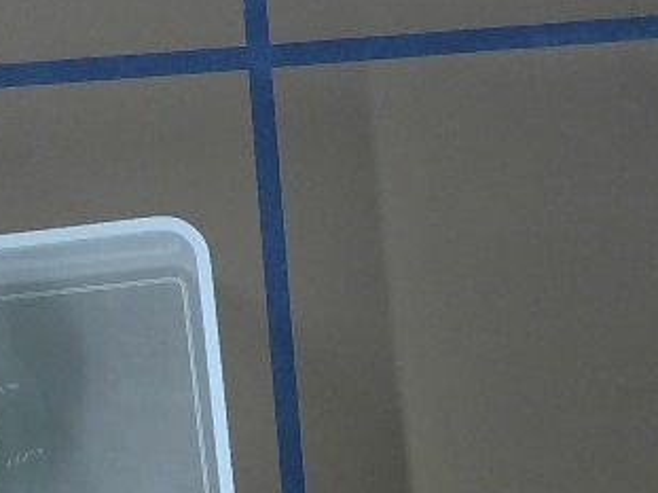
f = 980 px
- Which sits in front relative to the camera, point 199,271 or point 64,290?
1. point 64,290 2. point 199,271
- 2
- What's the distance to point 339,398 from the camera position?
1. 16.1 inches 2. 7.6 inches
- 1
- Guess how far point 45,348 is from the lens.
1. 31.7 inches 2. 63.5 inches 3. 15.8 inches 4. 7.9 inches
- 3
